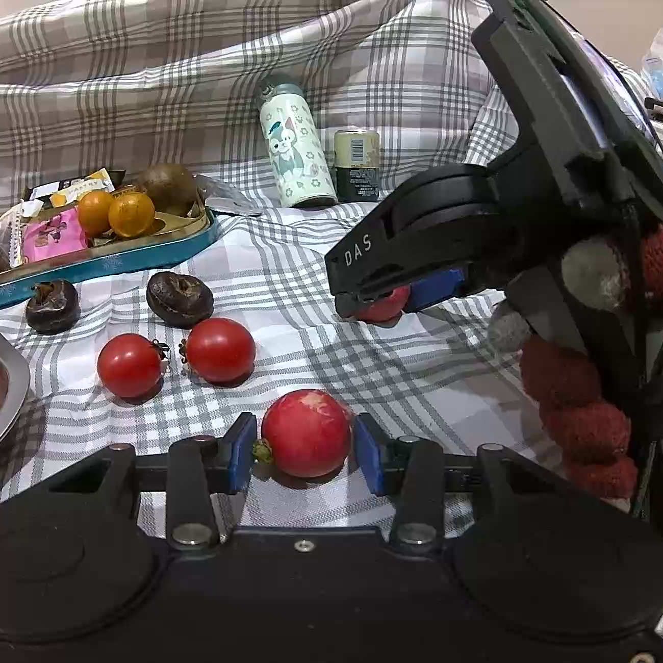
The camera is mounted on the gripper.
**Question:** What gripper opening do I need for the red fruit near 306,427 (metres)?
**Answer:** 0.031 metres

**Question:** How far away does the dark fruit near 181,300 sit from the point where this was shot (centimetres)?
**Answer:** 22.6 centimetres

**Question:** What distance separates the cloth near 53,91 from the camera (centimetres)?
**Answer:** 29.5 centimetres

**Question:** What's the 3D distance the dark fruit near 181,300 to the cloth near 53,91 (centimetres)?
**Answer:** 33.7 centimetres

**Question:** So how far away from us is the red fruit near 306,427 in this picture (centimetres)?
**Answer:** 13.3 centimetres

